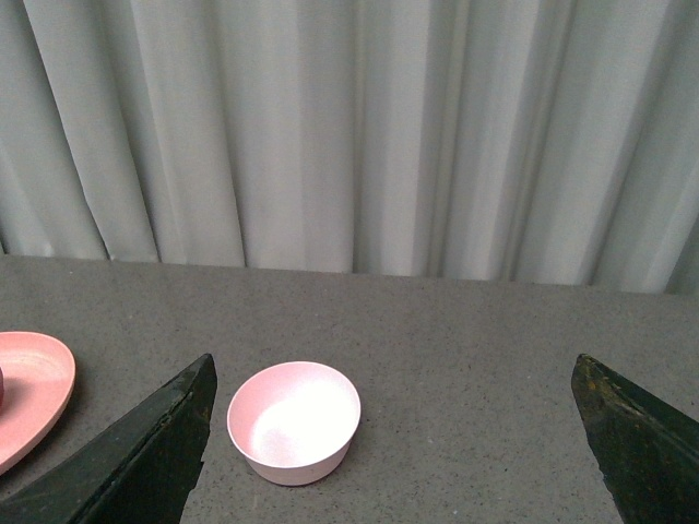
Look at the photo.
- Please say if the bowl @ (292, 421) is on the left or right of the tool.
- Left.
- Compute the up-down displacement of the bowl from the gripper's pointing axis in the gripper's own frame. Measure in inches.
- Down by 11.5 inches.
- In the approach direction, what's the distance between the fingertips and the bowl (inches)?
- 9.1 inches.
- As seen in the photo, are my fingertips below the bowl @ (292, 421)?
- No.
